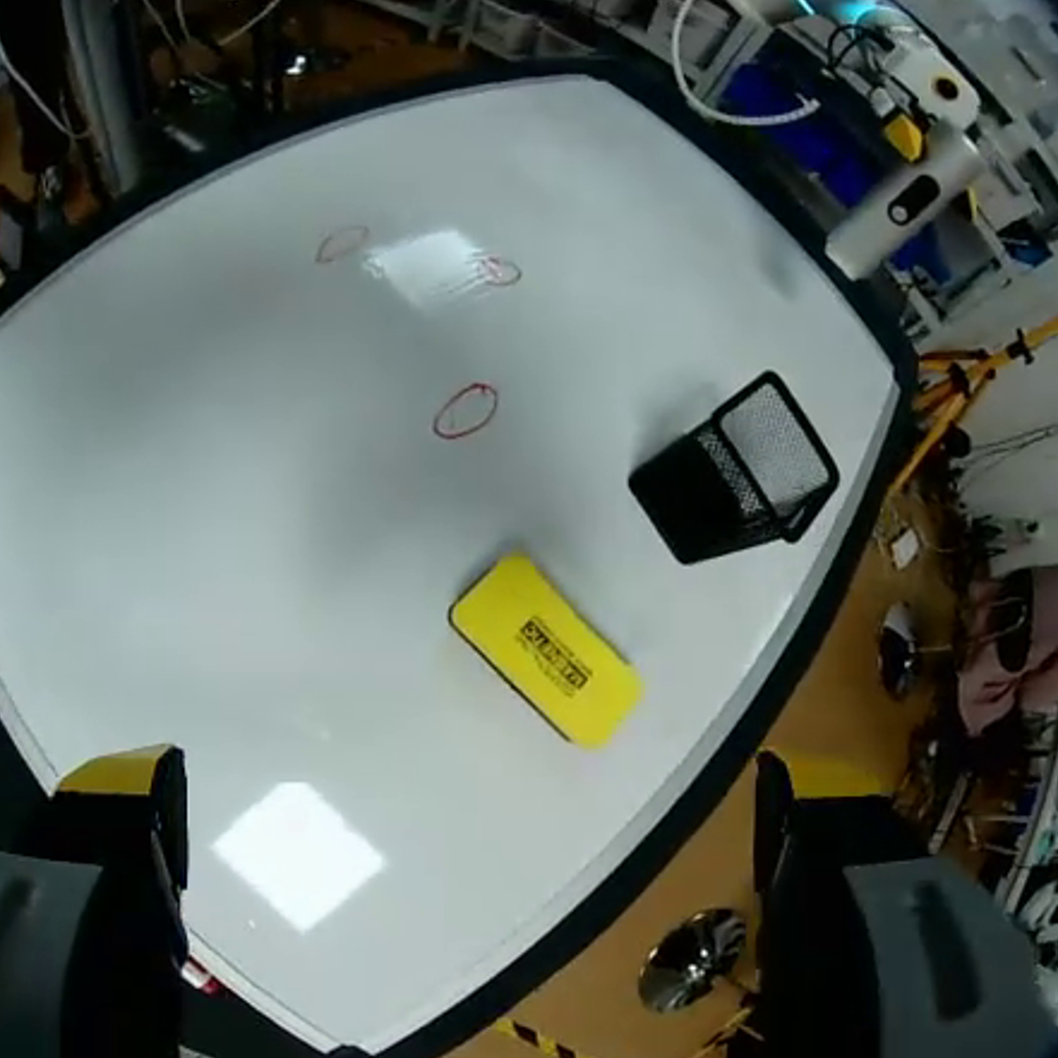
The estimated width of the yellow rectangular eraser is 5 centimetres.
